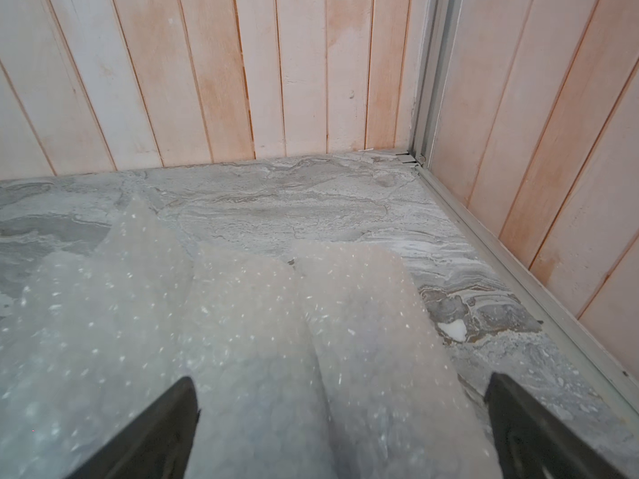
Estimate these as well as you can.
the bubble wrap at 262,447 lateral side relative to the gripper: left
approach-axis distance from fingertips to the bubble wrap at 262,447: 0.9 cm
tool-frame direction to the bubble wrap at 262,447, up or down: down
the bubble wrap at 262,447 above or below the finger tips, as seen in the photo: below
